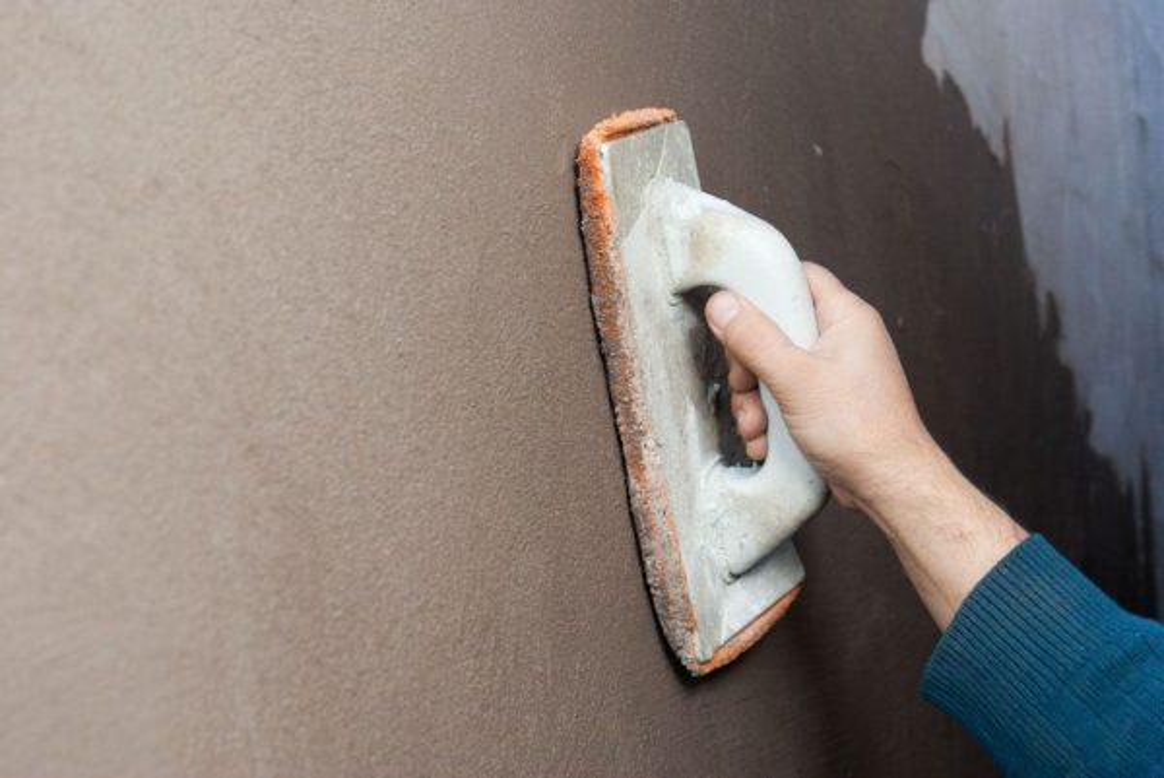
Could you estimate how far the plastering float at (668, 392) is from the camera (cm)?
100.5 cm
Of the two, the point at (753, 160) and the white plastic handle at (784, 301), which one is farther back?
the point at (753, 160)
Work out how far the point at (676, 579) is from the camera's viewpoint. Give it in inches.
39.6 in
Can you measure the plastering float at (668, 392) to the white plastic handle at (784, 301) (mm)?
71 mm
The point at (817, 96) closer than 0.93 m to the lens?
no
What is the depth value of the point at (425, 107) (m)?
0.890 m
